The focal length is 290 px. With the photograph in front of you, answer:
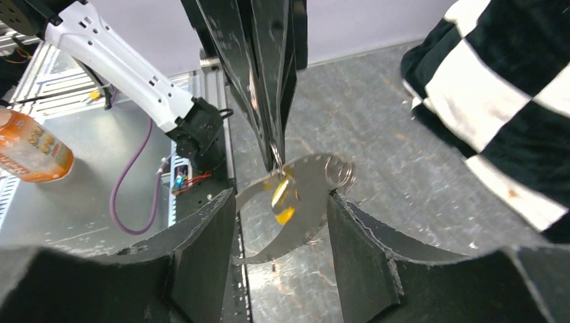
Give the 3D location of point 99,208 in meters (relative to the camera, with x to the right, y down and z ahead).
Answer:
(-0.355, 0.089, 0.555)

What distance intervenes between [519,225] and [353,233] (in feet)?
1.65

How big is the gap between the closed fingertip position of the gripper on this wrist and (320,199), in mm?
53

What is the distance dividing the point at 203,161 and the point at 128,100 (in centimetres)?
34.5

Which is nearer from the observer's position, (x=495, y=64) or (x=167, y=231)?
(x=167, y=231)

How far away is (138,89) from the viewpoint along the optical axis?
1.378ft

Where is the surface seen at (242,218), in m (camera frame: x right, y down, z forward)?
(-0.073, 0.098, 0.513)

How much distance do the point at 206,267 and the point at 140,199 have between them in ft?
1.74

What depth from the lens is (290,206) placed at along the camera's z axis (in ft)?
0.61

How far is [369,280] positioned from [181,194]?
0.52 metres

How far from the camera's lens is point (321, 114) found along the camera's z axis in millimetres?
628

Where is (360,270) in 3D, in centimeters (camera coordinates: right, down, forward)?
(2.3, 3.2, 8.5)

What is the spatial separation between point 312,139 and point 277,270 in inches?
10.42

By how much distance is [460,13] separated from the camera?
0.55 m

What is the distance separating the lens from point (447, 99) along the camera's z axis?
521 mm

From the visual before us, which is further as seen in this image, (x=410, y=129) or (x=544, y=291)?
(x=410, y=129)

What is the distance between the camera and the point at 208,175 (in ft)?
1.84

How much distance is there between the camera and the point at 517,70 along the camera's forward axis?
0.41 meters

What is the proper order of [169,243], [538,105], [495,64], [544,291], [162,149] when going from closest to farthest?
[544,291], [169,243], [538,105], [495,64], [162,149]

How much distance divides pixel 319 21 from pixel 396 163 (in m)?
0.41

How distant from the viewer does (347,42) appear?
0.78 m

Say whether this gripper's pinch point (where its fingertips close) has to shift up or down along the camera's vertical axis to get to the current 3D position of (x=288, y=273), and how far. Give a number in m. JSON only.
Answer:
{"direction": "down", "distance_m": 0.156}

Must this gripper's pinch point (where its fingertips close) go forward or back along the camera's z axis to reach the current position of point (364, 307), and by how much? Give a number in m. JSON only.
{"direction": "back", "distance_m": 0.068}

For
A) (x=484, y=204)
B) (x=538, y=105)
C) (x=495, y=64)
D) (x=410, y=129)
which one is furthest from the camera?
(x=410, y=129)

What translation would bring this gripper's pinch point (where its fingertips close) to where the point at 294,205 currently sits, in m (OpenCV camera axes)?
(0.008, 0.011, 0.036)

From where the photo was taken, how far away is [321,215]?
203mm
